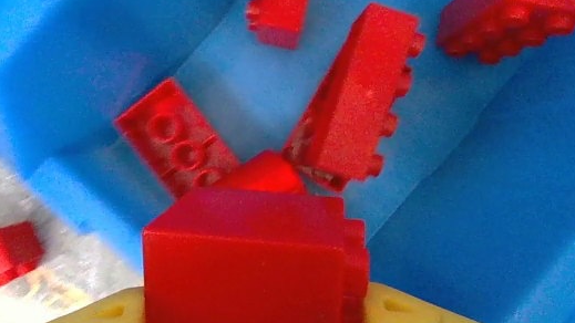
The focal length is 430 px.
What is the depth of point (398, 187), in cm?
20.8
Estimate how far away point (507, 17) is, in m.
0.15
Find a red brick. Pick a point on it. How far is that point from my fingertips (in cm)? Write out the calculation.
Where the fingertips would meet: pixel (252, 311), depth ≈ 9.3 cm
Red brick: pixel (246, 297), depth ≈ 8.1 cm
Forward = object depth − fingertip depth = 8.1 − 9.3 = -1.2 cm
Right of the fingertips ≈ -0.1 cm
Down from the fingertips ≈ -0.7 cm
Total distance = √(forward² + right² + down²) = √((-1.2)² + (-0.1)² + (-0.7)²) = 1.4 cm
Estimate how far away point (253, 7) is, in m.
0.18
